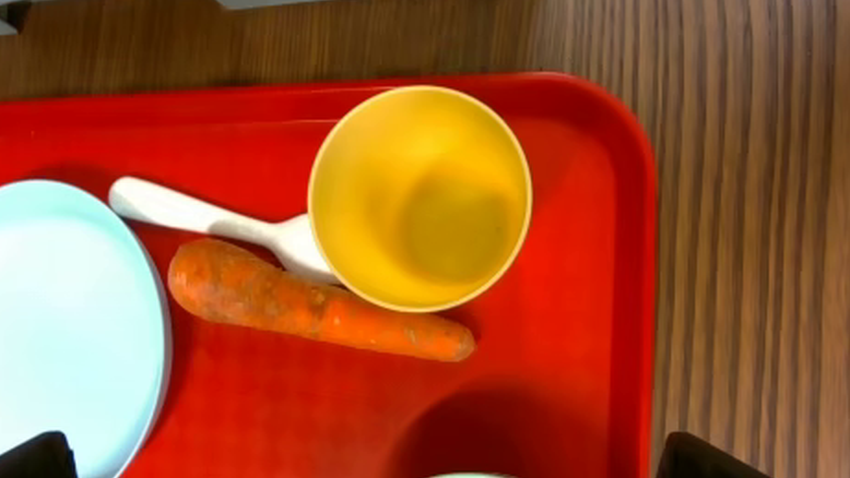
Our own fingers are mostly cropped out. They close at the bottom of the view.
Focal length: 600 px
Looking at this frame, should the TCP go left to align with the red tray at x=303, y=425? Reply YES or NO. YES
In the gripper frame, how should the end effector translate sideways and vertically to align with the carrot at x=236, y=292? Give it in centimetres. 6.0 cm left, 6.3 cm down
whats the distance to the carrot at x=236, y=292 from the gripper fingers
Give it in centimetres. approx. 18.5 cm
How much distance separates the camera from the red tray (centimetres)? approx. 29.4 cm
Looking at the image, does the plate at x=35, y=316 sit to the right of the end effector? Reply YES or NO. NO
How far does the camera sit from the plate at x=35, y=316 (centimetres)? approx. 34.3 cm
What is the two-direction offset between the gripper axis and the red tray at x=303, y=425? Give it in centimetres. 3.3 cm left, 13.4 cm down
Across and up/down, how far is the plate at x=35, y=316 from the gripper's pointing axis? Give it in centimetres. 19.3 cm left, 11.2 cm down
